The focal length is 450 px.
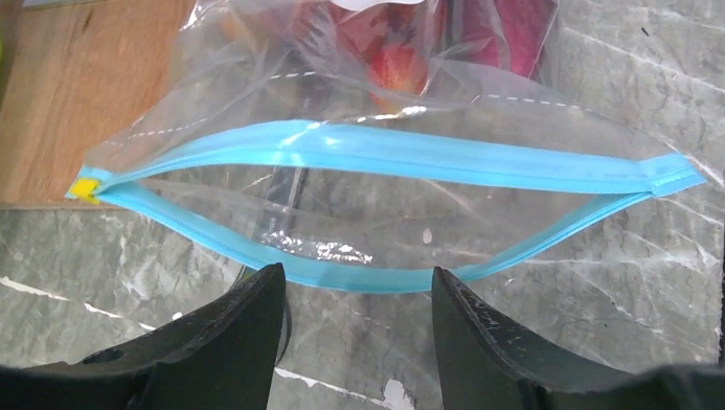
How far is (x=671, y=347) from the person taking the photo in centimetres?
18.6

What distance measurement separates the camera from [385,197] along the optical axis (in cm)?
24.7

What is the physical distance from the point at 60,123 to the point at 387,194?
0.759ft

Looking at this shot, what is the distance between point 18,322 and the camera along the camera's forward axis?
26.8 centimetres

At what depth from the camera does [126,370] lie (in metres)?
0.064

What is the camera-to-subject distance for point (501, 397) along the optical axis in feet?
0.211

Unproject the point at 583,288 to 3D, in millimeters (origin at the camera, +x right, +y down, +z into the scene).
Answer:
(103, 39, 204)

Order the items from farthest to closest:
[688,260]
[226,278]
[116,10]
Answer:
[116,10] → [226,278] → [688,260]

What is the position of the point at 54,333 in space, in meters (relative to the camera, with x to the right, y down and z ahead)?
(-0.176, 0.074, 0.259)

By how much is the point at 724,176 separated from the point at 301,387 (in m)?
0.227

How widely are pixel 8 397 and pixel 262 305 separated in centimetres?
7.6

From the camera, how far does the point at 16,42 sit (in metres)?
0.359

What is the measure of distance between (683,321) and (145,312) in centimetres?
26.8

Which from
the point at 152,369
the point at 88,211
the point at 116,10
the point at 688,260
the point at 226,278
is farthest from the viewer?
the point at 116,10

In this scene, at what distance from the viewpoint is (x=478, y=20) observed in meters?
0.210

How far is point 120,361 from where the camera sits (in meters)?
0.072

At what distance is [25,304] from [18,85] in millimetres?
167

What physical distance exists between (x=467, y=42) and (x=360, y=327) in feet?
0.475

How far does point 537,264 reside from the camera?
0.698ft

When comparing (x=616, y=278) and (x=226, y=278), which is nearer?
(x=616, y=278)

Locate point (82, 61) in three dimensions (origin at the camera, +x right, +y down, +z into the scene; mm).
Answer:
(-201, -103, 332)

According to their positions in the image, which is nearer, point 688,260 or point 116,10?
point 688,260

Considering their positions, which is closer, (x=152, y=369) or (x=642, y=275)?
(x=152, y=369)
